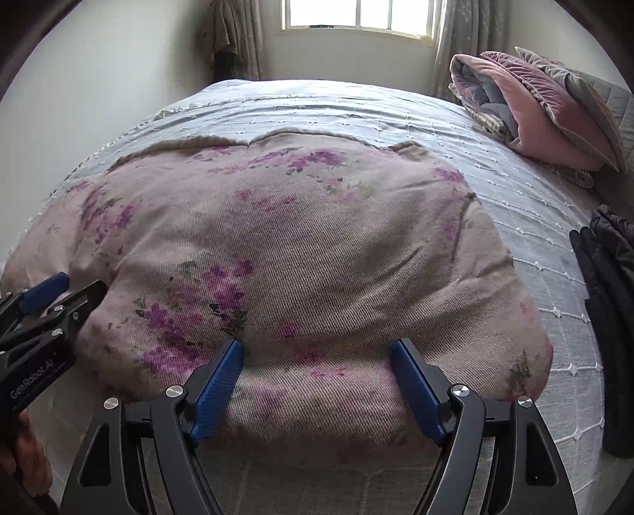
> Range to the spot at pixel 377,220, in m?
Approximately 0.152 m
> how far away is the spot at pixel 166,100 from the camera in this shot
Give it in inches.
Approximately 50.9 in
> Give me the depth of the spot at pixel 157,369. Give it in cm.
Approximately 9.5 cm
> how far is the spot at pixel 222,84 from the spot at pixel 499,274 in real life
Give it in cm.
Approximately 163.2 cm
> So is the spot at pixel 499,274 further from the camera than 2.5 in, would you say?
Yes
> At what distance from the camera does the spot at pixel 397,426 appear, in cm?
Approximately 8.7 cm
